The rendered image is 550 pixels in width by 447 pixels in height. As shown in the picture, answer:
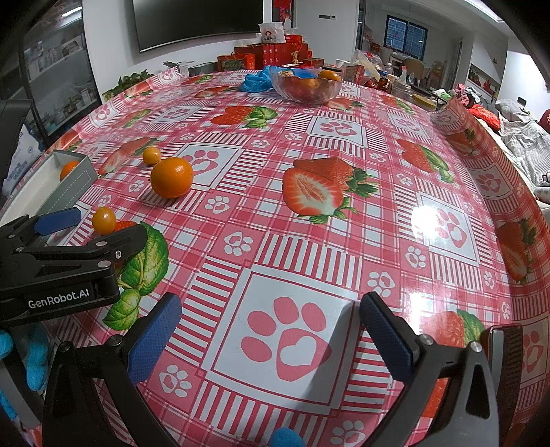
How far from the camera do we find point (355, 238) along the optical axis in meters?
0.138

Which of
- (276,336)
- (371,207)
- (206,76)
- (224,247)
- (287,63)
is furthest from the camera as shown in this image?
(287,63)

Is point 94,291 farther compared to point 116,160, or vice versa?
point 116,160

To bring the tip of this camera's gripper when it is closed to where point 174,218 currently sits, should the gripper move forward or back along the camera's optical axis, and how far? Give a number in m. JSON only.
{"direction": "forward", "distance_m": 0.022}

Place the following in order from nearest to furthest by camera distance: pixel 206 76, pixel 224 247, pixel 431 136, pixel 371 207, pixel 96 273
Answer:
pixel 96 273, pixel 224 247, pixel 371 207, pixel 431 136, pixel 206 76

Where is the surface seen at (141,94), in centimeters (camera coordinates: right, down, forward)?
(-33.3, -36.7, 38.4)

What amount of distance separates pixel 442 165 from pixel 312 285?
0.860 ft

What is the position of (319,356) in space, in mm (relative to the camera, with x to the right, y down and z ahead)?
(26, 63, 95)

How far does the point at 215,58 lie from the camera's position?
1.649 m

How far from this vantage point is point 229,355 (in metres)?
0.096

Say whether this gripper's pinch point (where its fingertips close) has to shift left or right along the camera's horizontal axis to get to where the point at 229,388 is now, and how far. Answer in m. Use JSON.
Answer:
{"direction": "left", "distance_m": 0.021}

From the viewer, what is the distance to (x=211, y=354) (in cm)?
9.6

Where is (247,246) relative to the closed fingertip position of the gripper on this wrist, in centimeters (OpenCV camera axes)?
(-1.5, -2.9, 0.6)

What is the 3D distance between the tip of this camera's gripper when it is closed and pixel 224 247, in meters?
0.042

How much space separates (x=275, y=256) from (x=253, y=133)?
16.3cm

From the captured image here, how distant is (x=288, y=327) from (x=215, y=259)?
0.061 m

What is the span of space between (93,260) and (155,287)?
0.048 meters

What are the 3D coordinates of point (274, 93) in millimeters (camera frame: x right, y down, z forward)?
(8, -263, 329)

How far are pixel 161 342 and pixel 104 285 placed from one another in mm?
39

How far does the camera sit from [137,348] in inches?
2.25

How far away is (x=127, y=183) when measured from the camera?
0.591 feet

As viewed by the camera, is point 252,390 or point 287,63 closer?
point 252,390

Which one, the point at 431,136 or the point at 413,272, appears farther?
the point at 431,136

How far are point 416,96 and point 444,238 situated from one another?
2.591ft

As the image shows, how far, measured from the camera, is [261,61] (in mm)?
1539

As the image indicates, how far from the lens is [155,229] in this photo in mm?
145

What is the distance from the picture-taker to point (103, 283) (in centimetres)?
7.6
